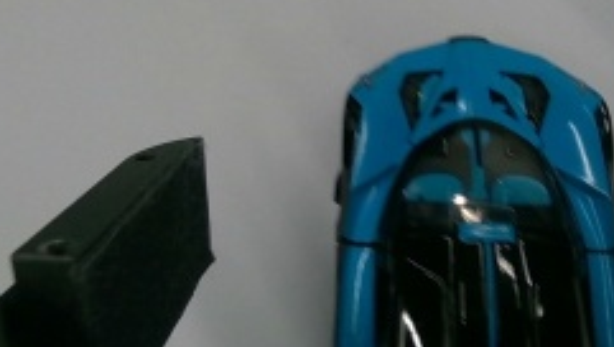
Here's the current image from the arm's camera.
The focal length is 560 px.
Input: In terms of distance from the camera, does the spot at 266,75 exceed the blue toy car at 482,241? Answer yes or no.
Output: yes
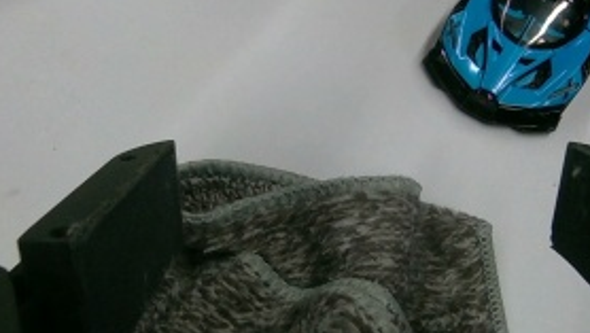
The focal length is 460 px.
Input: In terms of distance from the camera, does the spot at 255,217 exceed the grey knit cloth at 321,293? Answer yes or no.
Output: yes
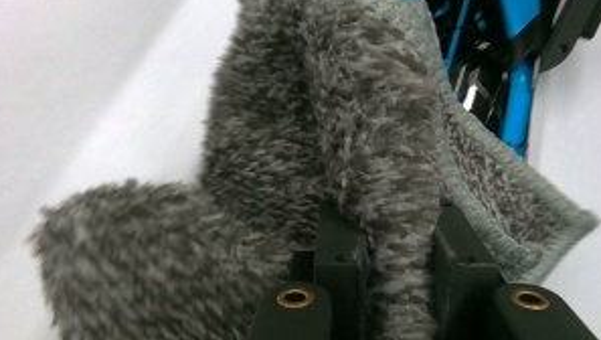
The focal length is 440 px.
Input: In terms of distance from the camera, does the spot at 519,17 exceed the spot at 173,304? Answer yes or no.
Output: yes
